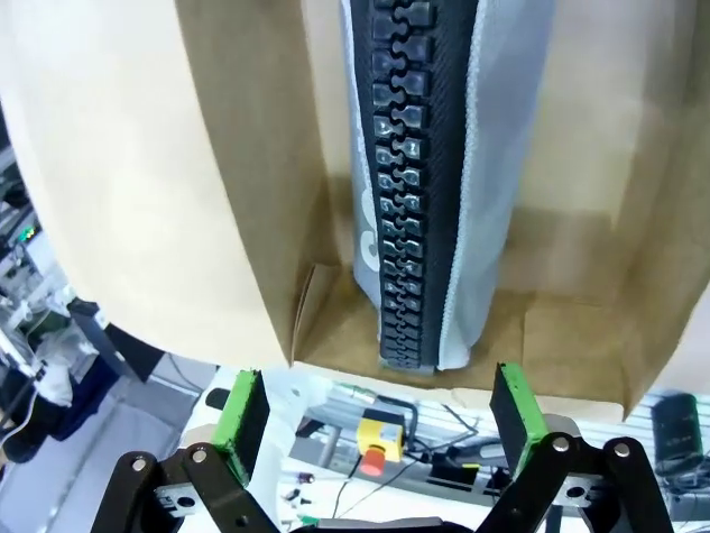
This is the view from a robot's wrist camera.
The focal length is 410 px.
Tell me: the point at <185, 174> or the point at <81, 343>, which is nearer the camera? The point at <185, 174> is closest.
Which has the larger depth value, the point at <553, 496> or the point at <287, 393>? The point at <287, 393> is the farther one.
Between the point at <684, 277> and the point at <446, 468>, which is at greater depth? I'd go with the point at <446, 468>.
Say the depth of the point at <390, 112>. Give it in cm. Approximately 10cm.
